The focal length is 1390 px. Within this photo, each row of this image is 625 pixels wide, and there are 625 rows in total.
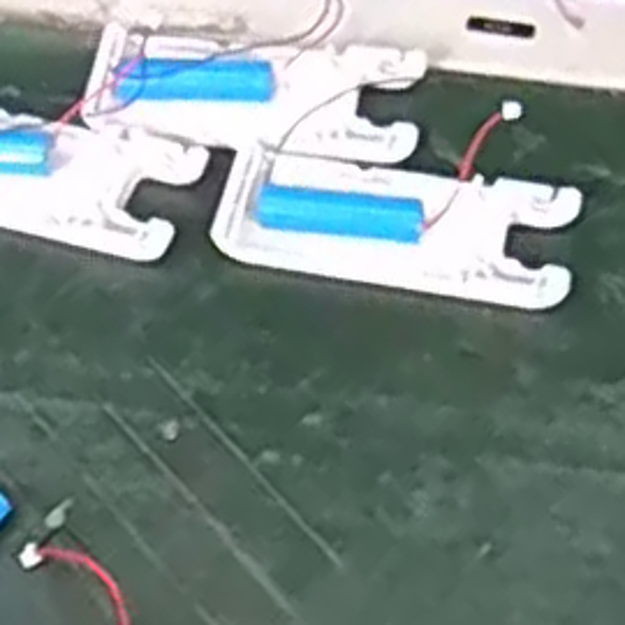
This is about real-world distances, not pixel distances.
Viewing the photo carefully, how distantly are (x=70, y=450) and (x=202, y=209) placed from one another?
84mm

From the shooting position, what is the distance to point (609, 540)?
1.213ft

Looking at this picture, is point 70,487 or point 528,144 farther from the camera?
point 528,144

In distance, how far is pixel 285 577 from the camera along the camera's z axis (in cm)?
36.8

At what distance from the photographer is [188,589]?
369mm

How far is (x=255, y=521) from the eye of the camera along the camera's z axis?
37.7 cm

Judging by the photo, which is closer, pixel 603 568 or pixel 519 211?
pixel 603 568

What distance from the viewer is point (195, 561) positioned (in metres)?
0.37

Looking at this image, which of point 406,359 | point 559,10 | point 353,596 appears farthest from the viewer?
point 559,10

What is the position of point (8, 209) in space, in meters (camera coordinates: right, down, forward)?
(-0.093, -0.032, 0.431)

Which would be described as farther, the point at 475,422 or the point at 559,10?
the point at 559,10

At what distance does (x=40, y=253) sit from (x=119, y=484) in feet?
0.26

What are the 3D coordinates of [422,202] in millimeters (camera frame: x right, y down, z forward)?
(34, -34, 422)

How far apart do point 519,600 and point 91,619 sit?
0.11 m

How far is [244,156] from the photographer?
42.8 cm

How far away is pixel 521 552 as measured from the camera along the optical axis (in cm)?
36.9

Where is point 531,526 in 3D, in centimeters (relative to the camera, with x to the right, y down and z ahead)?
(5.8, 5.7, 37.3)

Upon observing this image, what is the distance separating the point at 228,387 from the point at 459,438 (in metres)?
0.07

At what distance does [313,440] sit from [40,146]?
130 mm

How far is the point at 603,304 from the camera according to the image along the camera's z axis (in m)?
0.41

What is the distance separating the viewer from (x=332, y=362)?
0.40m

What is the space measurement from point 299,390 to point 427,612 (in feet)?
0.24

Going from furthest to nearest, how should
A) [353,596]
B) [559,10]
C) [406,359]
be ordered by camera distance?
[559,10], [406,359], [353,596]
